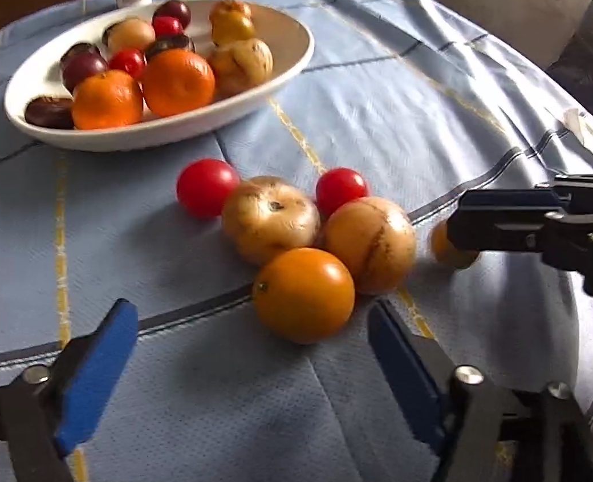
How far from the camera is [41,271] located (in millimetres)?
151

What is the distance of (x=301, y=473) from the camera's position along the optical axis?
0.365 feet

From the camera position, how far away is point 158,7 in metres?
0.299

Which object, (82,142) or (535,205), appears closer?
(535,205)

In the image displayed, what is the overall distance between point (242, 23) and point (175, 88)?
0.123 m

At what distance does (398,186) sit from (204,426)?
0.168 meters

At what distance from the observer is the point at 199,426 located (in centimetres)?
12.0

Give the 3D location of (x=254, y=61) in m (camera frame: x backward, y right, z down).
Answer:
(-0.203, -0.025, -0.114)

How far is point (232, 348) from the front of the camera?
5.58 inches

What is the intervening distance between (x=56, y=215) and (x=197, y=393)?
0.134 metres

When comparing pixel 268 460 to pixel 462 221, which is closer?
pixel 268 460

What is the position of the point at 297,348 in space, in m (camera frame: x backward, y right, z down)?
(-0.144, 0.001, 0.046)

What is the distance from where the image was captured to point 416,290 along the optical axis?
0.165 meters

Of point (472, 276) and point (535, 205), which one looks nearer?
point (535, 205)

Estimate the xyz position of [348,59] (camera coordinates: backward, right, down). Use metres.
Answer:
(-0.299, 0.054, -0.169)

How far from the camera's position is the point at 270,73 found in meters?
0.221

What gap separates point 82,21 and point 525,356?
604mm

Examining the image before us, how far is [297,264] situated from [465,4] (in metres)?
1.693

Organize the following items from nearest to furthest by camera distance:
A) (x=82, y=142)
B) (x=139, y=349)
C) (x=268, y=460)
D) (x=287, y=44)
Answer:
(x=268, y=460)
(x=139, y=349)
(x=82, y=142)
(x=287, y=44)

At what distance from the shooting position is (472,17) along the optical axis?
120.3cm

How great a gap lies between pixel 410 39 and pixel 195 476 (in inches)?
15.97

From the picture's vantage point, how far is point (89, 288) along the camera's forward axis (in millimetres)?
150

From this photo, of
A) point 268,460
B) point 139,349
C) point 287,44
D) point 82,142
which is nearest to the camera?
point 268,460
